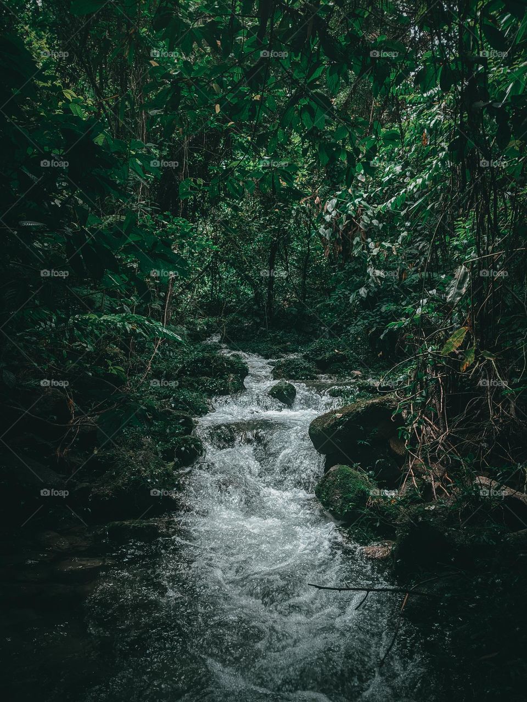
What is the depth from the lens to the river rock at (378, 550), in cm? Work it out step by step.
Edges: (361, 552), (394, 544)
Physical size across the line of sight ~ 38.1 cm
Size in pixels = sqrt((394 - 361)**2 + (552 - 544)**2) = 34 px
Focal length ~ 410 px
Depth = focal length * physical size / size in pixels = 410 * 38.1 / 34 = 459.4 cm
